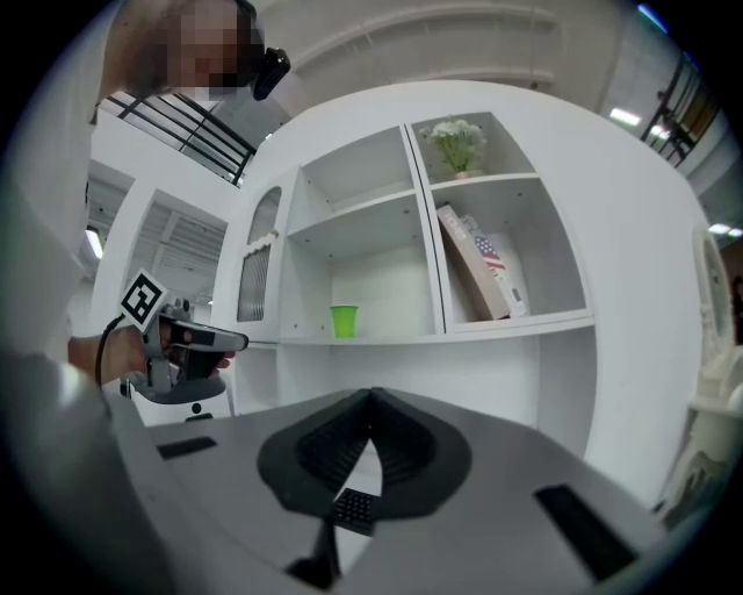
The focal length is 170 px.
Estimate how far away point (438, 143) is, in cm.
39.6
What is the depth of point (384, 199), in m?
0.381
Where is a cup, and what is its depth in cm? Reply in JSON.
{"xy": [343, 322], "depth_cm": 41.7}
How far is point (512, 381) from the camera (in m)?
0.398
